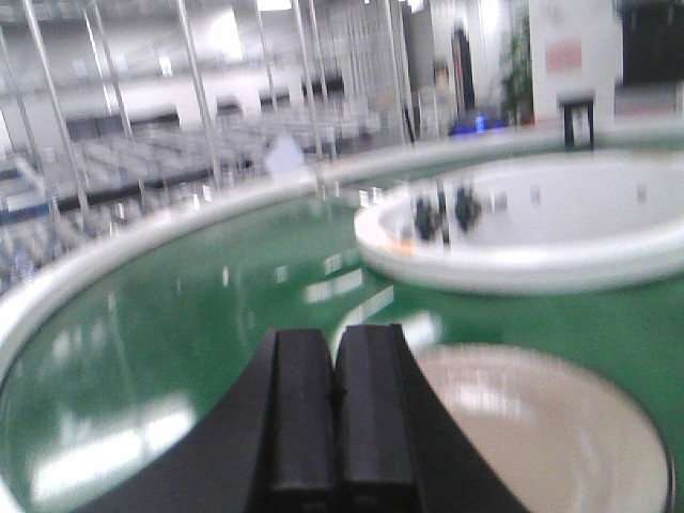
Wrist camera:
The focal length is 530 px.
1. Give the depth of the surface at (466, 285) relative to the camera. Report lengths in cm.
65.2 centimetres
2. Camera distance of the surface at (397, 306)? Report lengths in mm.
638 millimetres
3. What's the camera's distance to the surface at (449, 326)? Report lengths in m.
0.567 metres
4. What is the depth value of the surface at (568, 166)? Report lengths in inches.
43.3 inches
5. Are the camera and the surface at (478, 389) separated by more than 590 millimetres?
Nope
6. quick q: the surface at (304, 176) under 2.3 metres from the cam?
Yep
